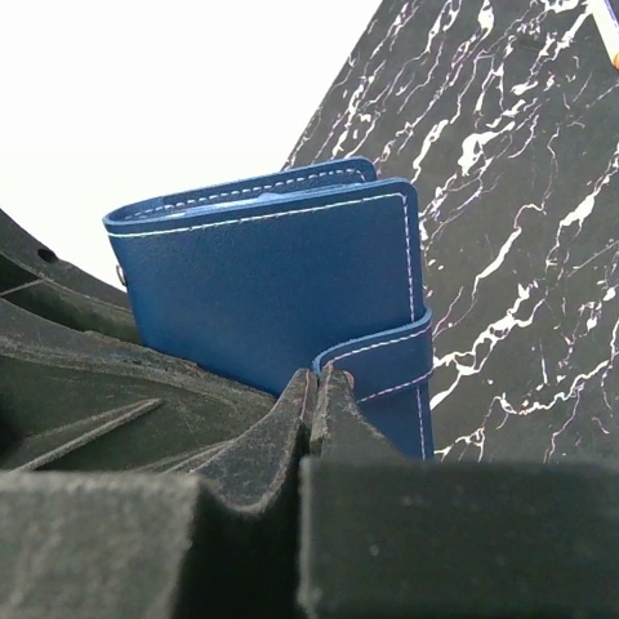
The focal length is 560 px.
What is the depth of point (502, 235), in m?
0.439
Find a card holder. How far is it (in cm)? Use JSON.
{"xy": [272, 261], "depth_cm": 14.4}
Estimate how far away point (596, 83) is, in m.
0.421
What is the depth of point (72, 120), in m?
0.588
